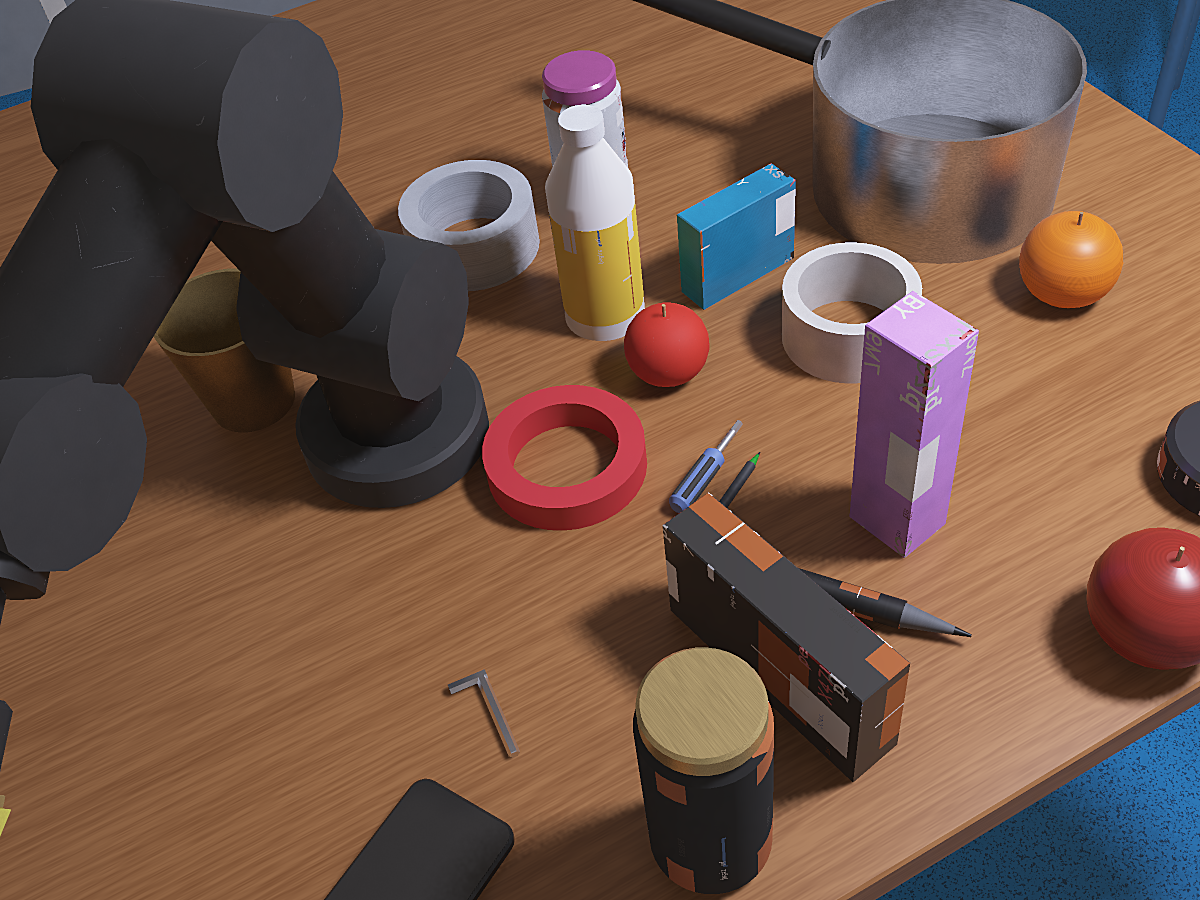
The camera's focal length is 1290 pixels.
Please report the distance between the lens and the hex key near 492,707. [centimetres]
about 77.0 cm
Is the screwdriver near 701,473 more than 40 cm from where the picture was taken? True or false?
true
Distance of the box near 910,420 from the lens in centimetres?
about 73.1 cm
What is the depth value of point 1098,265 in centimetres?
about 90.5 cm
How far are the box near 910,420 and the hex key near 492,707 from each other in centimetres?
about 29.6 cm
